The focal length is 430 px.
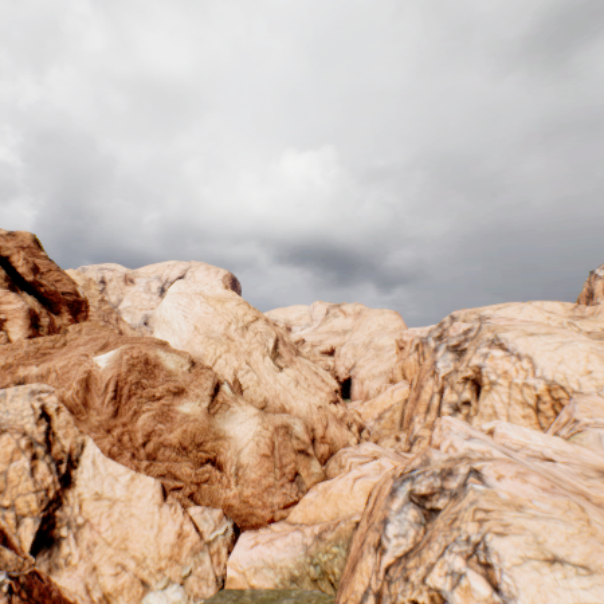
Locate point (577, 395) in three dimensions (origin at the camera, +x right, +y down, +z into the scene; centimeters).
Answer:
(1873, 629, 3236)

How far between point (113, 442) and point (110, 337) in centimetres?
835

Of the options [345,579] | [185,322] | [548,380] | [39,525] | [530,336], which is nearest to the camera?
[345,579]

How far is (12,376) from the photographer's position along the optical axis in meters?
28.9

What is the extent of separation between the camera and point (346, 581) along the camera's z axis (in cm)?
1818

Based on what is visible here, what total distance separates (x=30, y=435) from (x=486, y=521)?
76.4 feet

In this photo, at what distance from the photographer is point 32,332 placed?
3692cm

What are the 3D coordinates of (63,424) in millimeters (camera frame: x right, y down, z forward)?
(-14828, 7592, 25835)

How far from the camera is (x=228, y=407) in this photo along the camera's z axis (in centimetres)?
3038

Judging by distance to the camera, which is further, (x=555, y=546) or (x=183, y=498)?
(x=183, y=498)

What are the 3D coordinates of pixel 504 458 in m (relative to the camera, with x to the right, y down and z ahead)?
(7.75, 6.05, 18.27)

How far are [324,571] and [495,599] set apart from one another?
44.1 feet

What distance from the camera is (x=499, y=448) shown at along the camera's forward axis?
2094cm

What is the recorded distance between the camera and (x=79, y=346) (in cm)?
3026

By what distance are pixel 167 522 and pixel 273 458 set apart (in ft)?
25.3

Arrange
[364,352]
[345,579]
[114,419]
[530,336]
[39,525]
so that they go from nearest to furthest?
[345,579], [39,525], [114,419], [530,336], [364,352]

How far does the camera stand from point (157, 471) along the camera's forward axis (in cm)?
2689

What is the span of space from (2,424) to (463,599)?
80.3 ft

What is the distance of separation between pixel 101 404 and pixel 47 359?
670cm

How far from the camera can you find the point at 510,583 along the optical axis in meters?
12.7

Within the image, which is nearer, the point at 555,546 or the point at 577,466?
the point at 555,546

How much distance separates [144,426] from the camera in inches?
1069

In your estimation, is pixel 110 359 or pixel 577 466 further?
pixel 110 359
